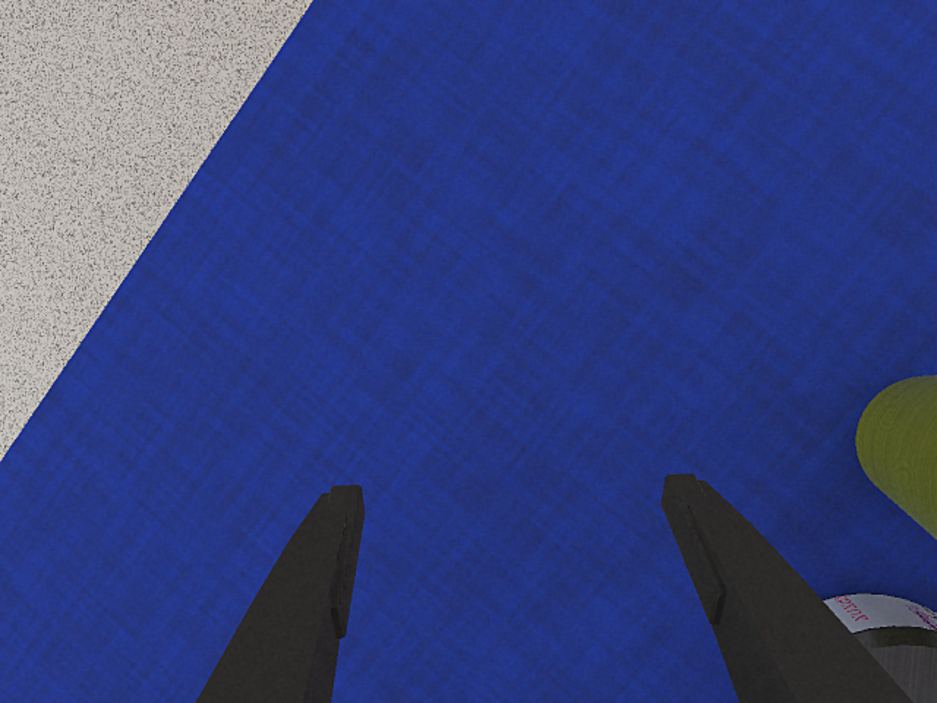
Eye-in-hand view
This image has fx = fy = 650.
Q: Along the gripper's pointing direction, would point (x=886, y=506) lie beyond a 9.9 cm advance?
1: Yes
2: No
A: 2
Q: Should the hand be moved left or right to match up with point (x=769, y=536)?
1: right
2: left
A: 1
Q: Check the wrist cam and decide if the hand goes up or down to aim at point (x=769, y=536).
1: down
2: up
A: 1
